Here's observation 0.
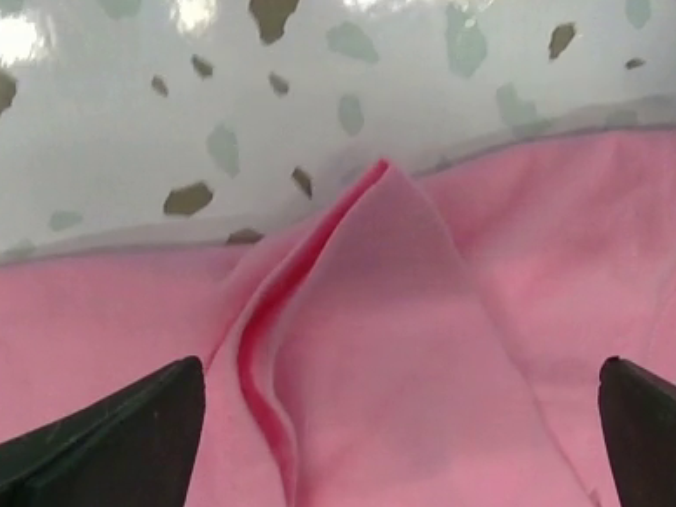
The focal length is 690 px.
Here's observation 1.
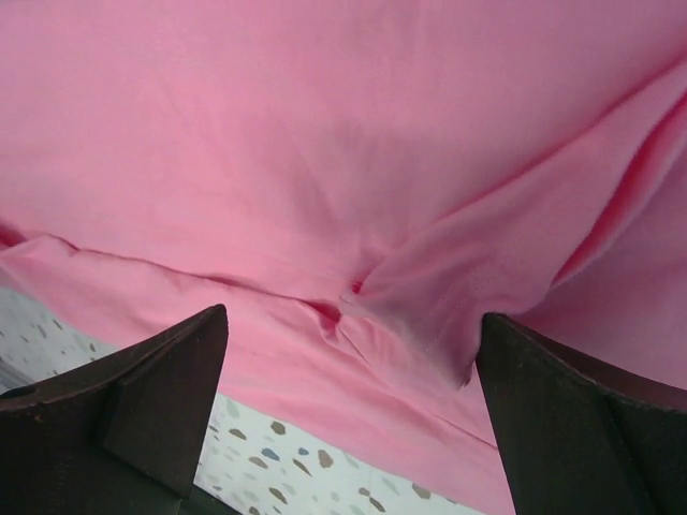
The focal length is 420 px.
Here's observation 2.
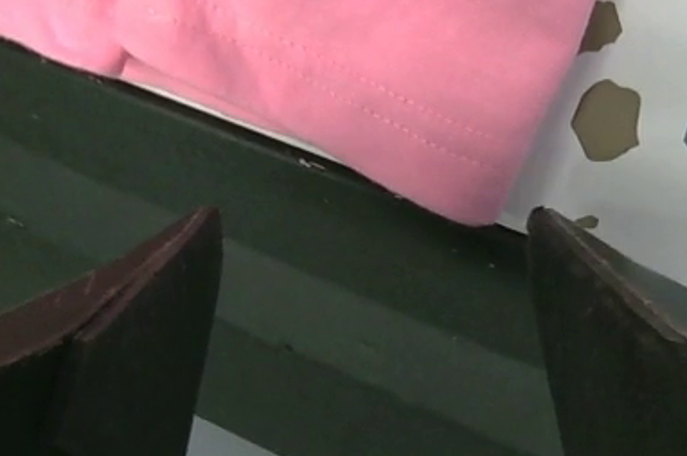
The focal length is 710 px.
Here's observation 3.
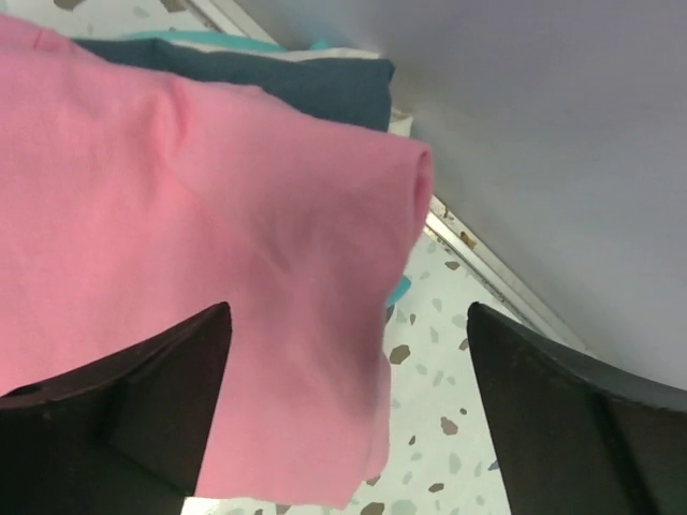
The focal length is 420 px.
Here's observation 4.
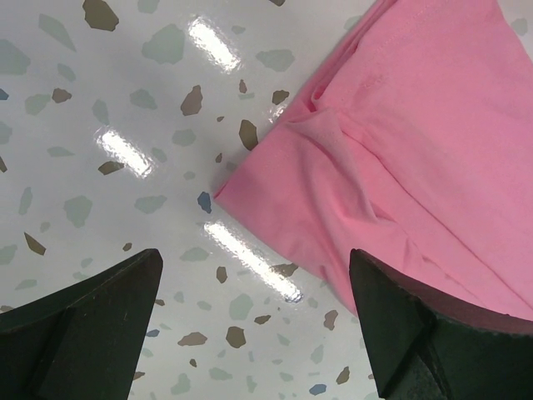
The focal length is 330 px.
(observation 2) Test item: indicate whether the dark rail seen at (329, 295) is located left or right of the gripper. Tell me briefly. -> Left for the dark rail seen at (329, 295).
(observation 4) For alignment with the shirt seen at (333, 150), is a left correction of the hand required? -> no
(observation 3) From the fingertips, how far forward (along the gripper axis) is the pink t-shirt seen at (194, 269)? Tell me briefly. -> 1.5 in from the fingertips.
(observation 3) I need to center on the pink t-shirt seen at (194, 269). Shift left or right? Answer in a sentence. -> Pretty sure it's left.
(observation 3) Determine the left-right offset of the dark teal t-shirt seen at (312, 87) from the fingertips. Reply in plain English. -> Roughly 0.7 in to the left for the dark teal t-shirt seen at (312, 87).
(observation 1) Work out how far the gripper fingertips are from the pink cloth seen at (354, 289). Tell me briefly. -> 1.5 in in a straight line.
